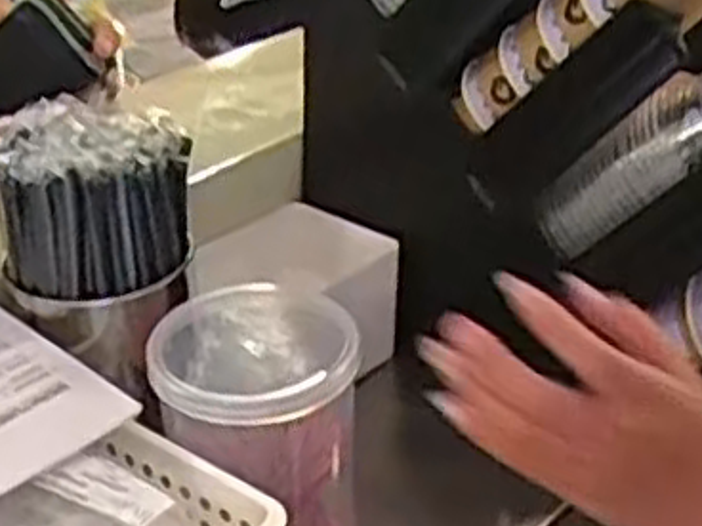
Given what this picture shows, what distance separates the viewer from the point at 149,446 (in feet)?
2.237

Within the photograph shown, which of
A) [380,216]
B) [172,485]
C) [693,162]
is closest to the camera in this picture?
[172,485]

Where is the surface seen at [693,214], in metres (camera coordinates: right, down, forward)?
(0.229, -0.033, 0.793)

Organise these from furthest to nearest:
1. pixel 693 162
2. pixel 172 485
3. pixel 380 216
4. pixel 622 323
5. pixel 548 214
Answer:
pixel 380 216 > pixel 548 214 > pixel 693 162 > pixel 172 485 > pixel 622 323

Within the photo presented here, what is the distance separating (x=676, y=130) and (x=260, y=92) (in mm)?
356

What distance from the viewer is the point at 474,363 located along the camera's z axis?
501 millimetres

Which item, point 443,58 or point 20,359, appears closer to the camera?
point 20,359

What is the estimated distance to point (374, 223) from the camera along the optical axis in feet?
3.112

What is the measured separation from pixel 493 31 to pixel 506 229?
153mm

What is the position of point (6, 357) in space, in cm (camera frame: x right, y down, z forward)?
(-19.4, 5.3, 69.2)

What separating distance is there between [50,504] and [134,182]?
192 millimetres

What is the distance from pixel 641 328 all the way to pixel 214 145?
0.539m

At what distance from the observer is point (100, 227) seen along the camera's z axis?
71.0 centimetres

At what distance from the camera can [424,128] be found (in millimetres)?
884

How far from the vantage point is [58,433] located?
2.126 feet

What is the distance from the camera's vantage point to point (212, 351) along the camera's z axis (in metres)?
0.724

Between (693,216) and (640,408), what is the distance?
326 mm

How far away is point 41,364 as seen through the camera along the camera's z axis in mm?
688

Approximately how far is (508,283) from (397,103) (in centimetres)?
41.1

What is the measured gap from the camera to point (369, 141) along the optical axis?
2.975 feet

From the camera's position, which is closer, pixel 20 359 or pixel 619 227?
pixel 20 359

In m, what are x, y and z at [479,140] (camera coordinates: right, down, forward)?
(0.094, -0.089, 0.866)

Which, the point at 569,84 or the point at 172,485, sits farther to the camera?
the point at 569,84
